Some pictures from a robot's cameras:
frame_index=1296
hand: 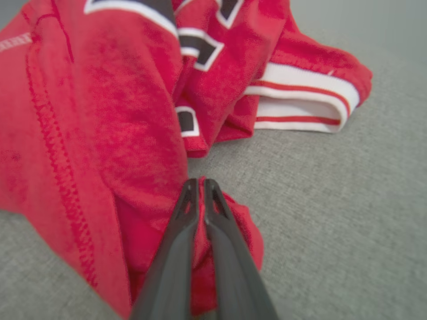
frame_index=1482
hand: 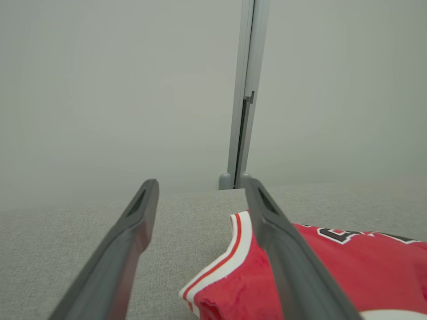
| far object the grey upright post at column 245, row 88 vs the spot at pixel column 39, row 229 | The grey upright post at column 245, row 88. |
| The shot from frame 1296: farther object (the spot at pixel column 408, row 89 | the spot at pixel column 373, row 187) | The spot at pixel column 408, row 89. |
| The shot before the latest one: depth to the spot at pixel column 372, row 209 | 9.7 centimetres. |
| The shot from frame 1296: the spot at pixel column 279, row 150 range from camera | 11.3 centimetres. |
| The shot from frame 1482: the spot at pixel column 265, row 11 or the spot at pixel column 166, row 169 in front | The spot at pixel column 265, row 11. |
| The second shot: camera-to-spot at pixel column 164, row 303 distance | 19.3 centimetres. |
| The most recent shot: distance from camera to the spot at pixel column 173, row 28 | 55.0 centimetres. |
